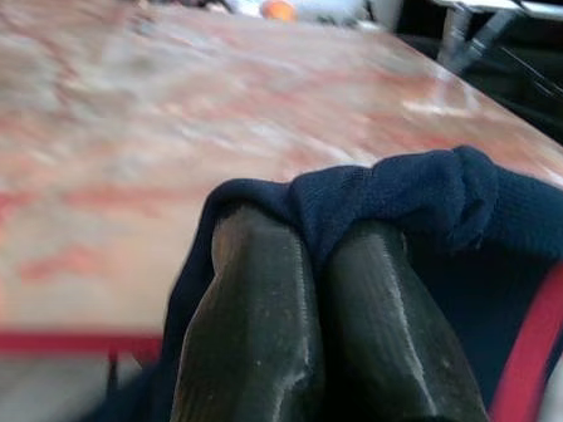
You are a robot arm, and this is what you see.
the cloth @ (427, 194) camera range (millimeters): 88
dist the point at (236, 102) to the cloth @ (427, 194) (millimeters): 442
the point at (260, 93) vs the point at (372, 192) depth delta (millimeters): 464
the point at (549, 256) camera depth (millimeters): 104
